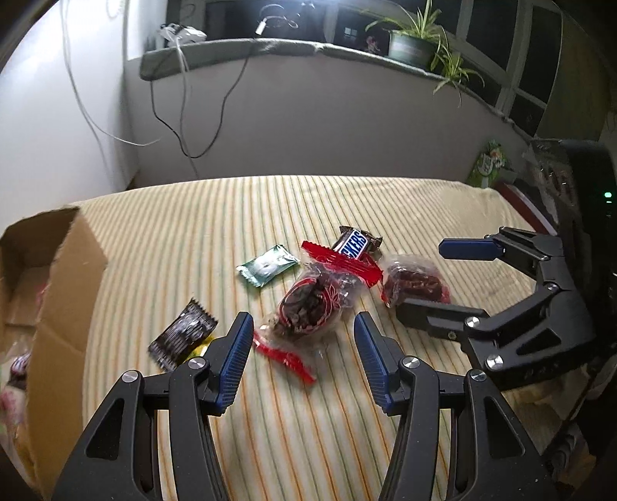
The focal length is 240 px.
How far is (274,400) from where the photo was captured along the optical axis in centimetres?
12.2

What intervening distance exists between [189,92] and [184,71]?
0.194ft

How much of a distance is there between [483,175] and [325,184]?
85.0 centimetres

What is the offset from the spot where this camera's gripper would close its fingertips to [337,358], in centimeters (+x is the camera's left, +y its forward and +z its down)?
(-2.3, 1.5, 3.3)

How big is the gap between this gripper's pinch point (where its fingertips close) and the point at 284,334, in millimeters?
19

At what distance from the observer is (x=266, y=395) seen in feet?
0.405

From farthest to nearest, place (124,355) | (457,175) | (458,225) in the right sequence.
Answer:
(457,175) → (458,225) → (124,355)

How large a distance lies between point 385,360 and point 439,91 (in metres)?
0.778

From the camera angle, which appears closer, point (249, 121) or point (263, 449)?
point (263, 449)

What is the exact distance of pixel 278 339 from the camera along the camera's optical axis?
14.8cm

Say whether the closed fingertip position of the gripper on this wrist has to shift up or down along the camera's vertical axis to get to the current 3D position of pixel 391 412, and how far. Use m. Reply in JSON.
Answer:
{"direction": "down", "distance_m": 0.017}

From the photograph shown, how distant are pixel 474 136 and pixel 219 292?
962mm

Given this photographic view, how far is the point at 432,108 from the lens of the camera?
21.40 inches

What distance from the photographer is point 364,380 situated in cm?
13.6

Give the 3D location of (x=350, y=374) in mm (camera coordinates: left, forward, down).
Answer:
(-31, 138, 77)

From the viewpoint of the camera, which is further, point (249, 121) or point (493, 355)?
point (249, 121)

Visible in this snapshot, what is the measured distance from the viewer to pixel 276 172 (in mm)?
636

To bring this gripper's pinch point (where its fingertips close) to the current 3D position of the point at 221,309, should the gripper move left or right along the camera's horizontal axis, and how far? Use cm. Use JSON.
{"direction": "left", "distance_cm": 5.8}

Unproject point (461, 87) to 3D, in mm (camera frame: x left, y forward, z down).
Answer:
(-503, 483, -538)

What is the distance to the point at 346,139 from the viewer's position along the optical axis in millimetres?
595

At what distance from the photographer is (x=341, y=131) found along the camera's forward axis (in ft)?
1.889

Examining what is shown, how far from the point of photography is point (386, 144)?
626 mm

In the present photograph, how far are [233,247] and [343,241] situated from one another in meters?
0.092

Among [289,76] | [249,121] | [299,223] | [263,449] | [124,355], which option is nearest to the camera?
[263,449]

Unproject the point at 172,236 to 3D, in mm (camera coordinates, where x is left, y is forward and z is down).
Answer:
(123, 198, -18)

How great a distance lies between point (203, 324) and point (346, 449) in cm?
12.0

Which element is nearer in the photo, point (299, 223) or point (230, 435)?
point (230, 435)
